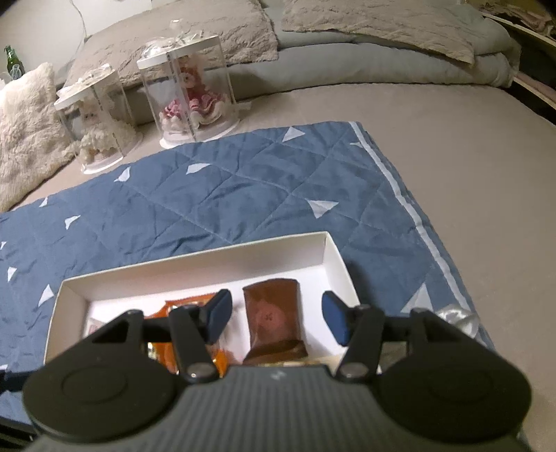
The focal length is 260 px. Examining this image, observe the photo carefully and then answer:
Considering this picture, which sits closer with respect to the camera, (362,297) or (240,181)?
(362,297)

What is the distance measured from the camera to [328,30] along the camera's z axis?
574 millimetres

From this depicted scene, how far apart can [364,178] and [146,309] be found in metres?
0.337

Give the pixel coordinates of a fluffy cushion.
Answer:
(24,129)

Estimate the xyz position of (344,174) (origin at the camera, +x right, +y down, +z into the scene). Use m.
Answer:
(0.098, -0.092, 0.364)

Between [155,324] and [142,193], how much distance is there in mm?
368

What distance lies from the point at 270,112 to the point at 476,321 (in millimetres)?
589

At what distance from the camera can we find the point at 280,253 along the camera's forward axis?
0.829 ft

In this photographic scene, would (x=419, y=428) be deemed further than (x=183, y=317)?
No

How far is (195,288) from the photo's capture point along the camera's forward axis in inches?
10.60

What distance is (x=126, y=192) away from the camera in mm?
396

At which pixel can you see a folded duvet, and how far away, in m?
(382,38), 0.582 m

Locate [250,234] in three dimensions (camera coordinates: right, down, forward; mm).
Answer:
(-34, -2, 313)

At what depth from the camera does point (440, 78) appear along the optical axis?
2.144 ft

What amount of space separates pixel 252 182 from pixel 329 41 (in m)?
0.582

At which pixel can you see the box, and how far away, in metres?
(327,254), 0.252 metres

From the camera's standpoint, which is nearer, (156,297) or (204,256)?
(204,256)

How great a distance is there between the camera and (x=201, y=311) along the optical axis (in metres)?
0.094

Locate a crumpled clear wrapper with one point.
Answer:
[459,318]

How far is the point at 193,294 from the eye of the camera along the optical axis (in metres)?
0.265

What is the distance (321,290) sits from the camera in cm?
25.3

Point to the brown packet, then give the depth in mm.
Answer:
[275,320], 231 mm
